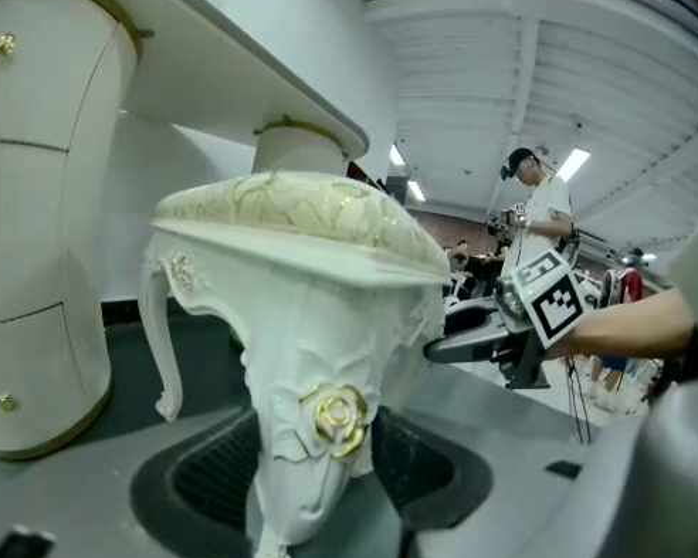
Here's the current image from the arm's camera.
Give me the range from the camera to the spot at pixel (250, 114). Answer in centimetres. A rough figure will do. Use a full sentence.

From the viewpoint of this photo, the spot at pixel (250, 114) is 50 cm away.

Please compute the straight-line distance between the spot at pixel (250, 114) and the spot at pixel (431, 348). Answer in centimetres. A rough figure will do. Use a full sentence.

distance from the spot at pixel (250, 114) to the spot at pixel (431, 348) is roughly 72 cm

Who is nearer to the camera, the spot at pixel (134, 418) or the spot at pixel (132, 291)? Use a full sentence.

Looking at the spot at pixel (134, 418) and the spot at pixel (132, 291), what sits nearer the lens is the spot at pixel (134, 418).

